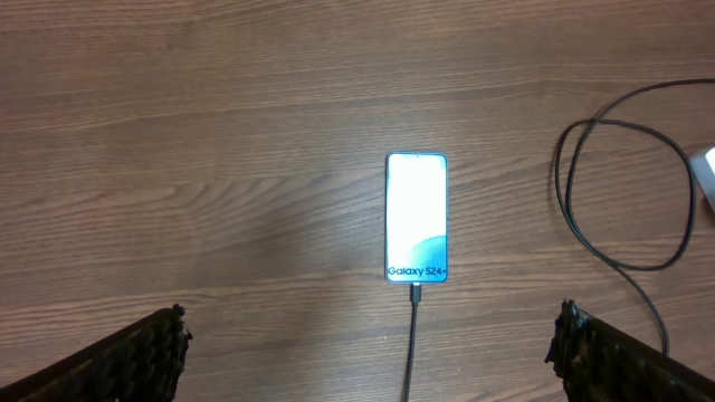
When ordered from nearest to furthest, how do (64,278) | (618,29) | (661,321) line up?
(64,278)
(661,321)
(618,29)

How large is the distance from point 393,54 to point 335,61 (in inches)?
3.02

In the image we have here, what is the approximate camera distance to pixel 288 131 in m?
0.452

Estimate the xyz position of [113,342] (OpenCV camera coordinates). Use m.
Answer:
(-0.049, 0.028, 0.072)

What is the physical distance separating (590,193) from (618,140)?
86mm

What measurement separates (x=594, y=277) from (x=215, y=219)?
1.584ft

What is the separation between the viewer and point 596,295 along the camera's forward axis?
1.512ft

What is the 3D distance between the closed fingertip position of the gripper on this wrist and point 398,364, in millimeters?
379

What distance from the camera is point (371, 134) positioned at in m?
0.459

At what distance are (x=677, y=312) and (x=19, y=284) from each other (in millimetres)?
805

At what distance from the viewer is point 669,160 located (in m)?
0.486

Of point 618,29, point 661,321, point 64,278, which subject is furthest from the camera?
point 618,29

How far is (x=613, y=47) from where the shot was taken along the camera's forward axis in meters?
0.497

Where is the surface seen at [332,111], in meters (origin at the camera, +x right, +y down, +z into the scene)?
(-0.033, -0.114, 0.459)

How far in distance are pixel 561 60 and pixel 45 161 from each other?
26.23 inches

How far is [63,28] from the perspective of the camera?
1.457ft

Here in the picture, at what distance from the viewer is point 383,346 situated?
43.5cm

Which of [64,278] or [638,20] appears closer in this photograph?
[64,278]

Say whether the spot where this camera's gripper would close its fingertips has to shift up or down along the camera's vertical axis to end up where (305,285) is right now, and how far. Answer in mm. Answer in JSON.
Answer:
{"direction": "down", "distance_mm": 66}

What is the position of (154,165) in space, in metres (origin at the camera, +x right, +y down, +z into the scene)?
(-0.246, -0.043, 0.436)

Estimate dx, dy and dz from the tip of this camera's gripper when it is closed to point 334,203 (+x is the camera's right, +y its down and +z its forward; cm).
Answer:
(-2.8, -3.1, 35.2)

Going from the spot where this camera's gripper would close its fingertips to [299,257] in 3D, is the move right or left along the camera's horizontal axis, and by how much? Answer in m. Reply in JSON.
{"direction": "left", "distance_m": 0.069}

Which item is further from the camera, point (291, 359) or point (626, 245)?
point (626, 245)

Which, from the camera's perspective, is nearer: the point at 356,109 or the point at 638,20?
the point at 356,109

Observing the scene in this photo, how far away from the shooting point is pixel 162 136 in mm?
440

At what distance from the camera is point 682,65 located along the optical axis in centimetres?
50.2

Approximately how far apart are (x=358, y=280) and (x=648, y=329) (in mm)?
380
